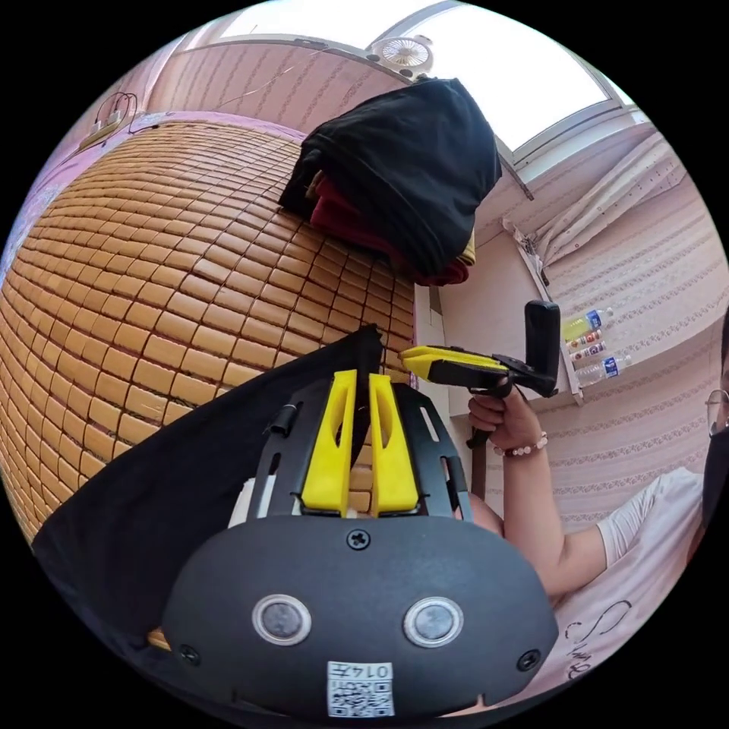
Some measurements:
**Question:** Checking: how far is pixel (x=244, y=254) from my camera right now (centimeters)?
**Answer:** 23.3

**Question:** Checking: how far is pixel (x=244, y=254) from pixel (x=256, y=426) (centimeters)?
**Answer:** 22.4

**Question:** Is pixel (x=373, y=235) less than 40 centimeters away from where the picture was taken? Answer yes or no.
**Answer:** yes

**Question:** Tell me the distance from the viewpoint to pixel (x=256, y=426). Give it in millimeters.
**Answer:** 190

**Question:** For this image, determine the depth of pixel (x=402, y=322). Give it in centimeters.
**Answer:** 34.7

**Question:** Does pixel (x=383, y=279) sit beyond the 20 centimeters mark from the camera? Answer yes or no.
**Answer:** yes

